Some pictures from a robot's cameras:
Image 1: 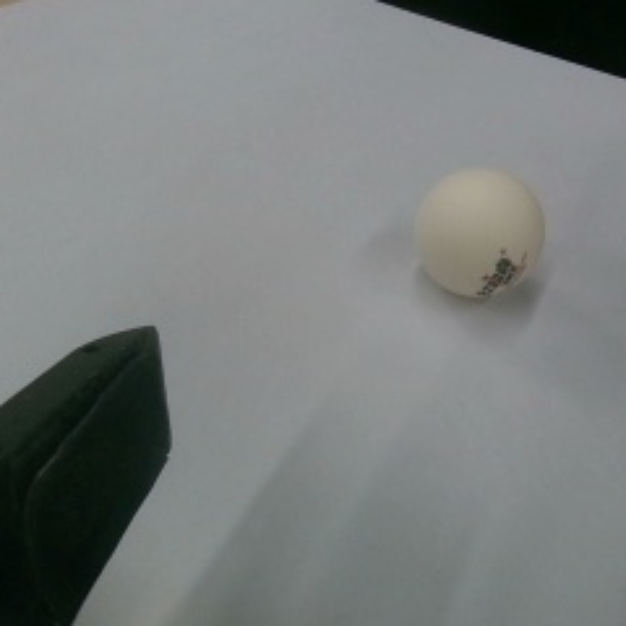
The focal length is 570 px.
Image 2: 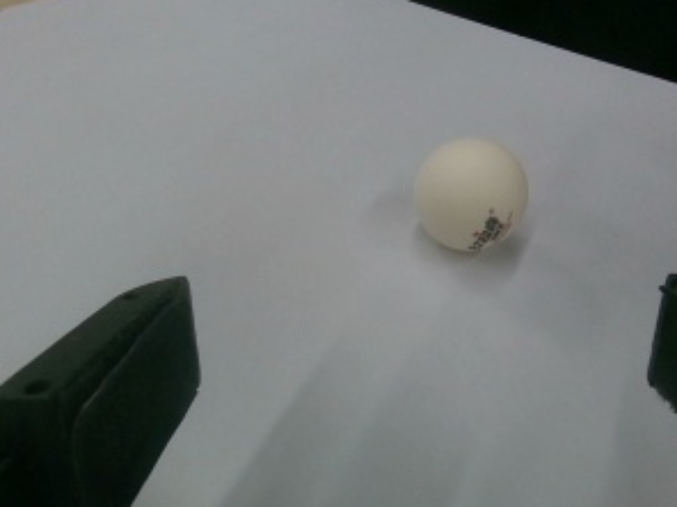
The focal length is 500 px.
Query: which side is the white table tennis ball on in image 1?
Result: right
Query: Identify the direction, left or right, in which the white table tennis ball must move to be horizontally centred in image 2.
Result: left
